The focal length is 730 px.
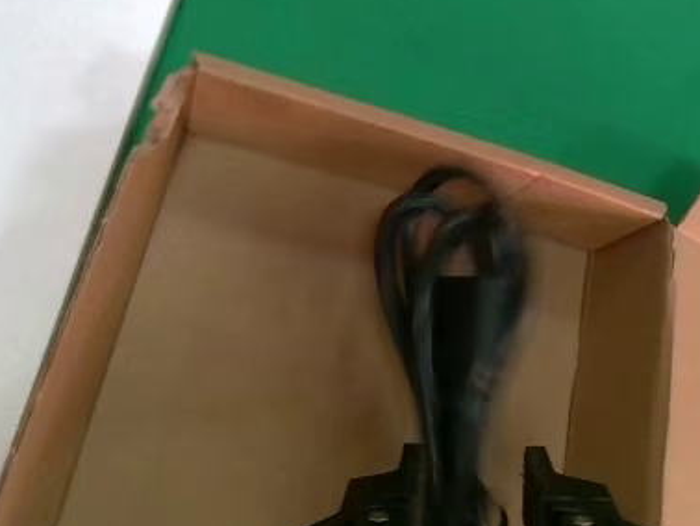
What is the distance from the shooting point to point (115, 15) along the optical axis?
26.6 cm

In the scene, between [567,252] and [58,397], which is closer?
[58,397]

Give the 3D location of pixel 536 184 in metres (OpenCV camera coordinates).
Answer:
(0.067, -0.028, 0.253)

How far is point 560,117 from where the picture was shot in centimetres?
30.9

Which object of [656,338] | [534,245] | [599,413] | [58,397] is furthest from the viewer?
[534,245]

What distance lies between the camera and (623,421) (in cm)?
25.6

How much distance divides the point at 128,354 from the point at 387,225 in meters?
0.099

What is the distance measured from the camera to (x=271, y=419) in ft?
0.852

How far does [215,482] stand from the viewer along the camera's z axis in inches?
9.90

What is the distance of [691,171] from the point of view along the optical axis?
32.2 centimetres

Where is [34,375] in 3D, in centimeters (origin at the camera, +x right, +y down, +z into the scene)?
(-9.6, 3.4, 24.0)

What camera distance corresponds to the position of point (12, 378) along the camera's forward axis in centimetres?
23.8

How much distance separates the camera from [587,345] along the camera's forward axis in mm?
287

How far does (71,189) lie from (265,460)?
0.367 feet

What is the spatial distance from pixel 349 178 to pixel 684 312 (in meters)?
0.132

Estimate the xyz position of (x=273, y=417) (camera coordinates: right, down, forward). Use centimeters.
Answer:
(-2.6, 5.3, 26.0)

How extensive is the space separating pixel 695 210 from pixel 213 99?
0.176m

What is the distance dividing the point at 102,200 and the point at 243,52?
3.01 inches

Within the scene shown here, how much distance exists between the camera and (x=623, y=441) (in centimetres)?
25.4

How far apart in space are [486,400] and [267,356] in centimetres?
7.7

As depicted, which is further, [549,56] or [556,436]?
[549,56]

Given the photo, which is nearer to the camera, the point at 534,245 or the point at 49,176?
the point at 49,176

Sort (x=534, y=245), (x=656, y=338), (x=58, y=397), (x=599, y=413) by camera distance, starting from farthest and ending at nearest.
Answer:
(x=534, y=245) > (x=599, y=413) > (x=656, y=338) > (x=58, y=397)
